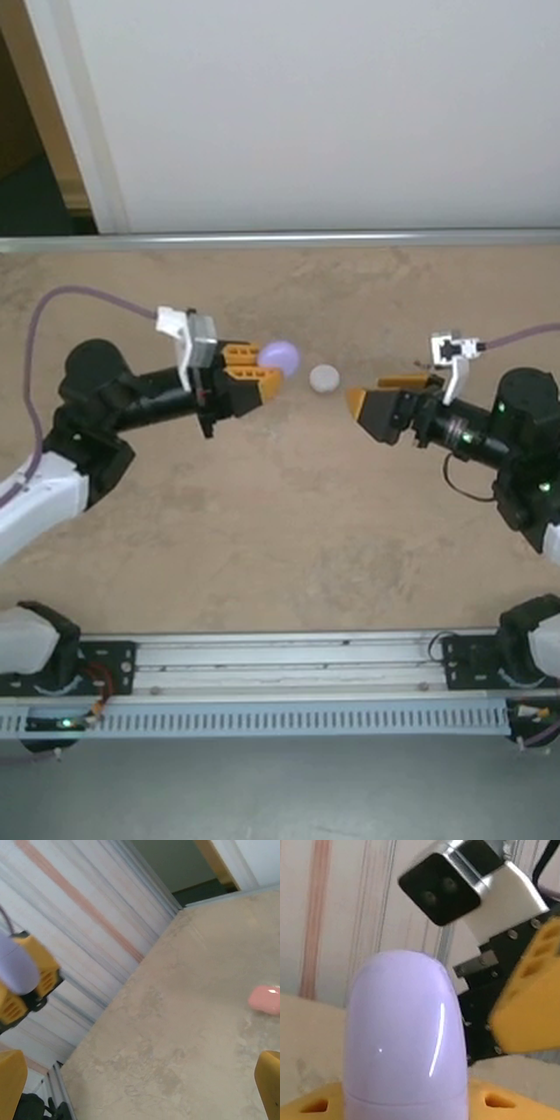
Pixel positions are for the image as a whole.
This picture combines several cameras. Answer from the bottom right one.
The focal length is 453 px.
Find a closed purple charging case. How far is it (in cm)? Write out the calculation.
Location: (406, 1094)
Edges: (343, 1083), (468, 1083)
Apparent size = 468 − 343 = 125 px
Physical size ≈ 1.9 cm
Depth = focal length × physical size ÷ apparent size = 453 × 1.9 ÷ 125 = 6.9 cm
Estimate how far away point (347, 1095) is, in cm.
6.9
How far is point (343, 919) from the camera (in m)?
0.768
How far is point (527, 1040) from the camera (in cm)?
16.5
